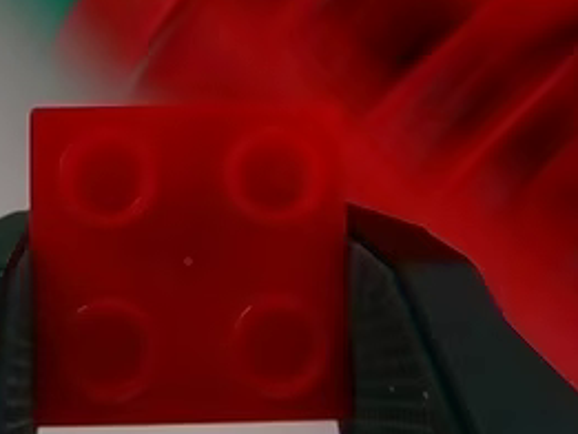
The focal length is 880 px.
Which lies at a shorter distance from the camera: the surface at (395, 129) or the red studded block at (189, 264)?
The red studded block at (189, 264).
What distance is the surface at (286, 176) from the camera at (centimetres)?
Approx. 8.7 cm.
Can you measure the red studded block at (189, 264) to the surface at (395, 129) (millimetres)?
Approx. 72 mm.
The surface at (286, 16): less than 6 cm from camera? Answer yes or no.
No.
